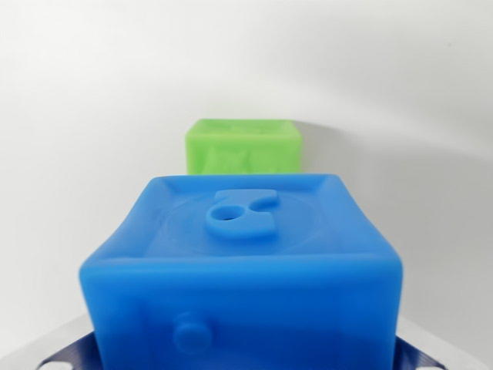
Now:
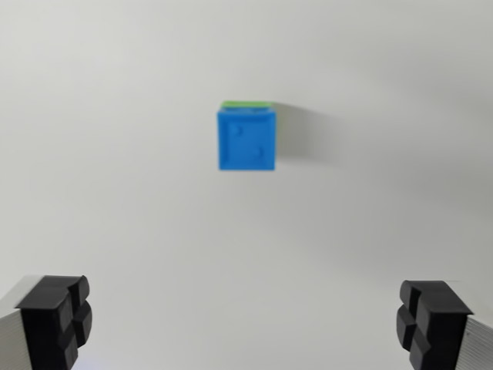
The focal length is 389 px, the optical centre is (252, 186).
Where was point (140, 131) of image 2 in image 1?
[37, 178]
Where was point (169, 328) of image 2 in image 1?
out of view
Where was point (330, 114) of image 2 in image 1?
[412, 143]
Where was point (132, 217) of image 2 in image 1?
[37, 332]
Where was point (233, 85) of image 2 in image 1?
[217, 87]
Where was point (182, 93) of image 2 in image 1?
[115, 104]
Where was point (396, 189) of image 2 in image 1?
out of view
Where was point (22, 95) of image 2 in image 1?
out of view
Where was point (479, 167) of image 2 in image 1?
out of view
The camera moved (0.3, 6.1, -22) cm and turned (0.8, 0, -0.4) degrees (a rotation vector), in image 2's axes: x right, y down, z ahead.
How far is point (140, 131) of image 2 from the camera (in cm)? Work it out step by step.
Match in image 1: (37, 178)
Lens distortion: small
With the camera's turn undone = (37, 178) rotated by (-0.8, 0, 0.4) degrees = (37, 182)
Parallax in x = 37 − 140 = -103 px
Pixels from centre = 37 − 252 = -215 px
Depth = (focal length × move right − pixels from centre × move ahead) / parallax = (389 × 0.3 − (-215) × (-22)) / (-103) = (116.7 − 4730) / (-103) = -4613.3 / (-103) = 44.8 cm
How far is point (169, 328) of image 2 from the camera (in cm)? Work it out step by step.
Match in image 1: out of view, so can't triangulate
Depth ≈ 52.5 cm
